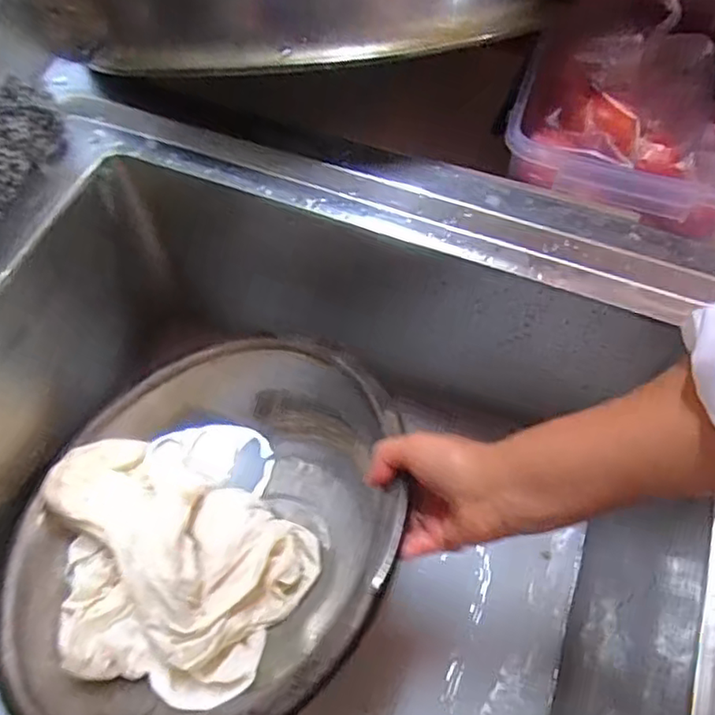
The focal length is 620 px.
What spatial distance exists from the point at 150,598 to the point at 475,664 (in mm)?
292

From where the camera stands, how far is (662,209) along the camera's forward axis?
50.7 cm

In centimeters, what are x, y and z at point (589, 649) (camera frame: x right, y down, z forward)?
(20.1, 25.4, 52.2)

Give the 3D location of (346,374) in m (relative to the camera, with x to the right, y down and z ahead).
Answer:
(-0.009, 0.015, 0.509)

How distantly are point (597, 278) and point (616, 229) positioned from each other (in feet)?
0.147

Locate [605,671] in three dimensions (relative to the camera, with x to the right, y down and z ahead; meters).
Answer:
(0.210, 0.267, 0.510)

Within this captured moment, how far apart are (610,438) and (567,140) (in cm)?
32.2

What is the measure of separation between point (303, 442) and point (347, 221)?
0.735 ft

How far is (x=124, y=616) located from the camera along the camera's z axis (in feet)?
1.661

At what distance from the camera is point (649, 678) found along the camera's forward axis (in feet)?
1.621

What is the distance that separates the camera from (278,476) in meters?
0.612

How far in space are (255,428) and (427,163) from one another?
29.8 cm

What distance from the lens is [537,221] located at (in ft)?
1.573

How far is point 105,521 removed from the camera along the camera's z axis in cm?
52.1

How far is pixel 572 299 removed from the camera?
465mm

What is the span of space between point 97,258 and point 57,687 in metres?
0.381

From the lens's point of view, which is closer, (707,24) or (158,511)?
(158,511)

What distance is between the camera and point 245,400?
0.606 m

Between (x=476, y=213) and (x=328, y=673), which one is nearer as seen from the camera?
(x=328, y=673)

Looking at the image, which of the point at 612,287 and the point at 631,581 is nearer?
the point at 612,287

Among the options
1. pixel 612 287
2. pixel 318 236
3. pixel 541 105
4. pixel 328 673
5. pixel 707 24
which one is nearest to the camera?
pixel 328 673

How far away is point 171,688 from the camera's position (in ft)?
1.565

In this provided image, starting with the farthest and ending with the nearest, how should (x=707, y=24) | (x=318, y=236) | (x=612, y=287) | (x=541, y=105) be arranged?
(x=707, y=24) → (x=541, y=105) → (x=318, y=236) → (x=612, y=287)
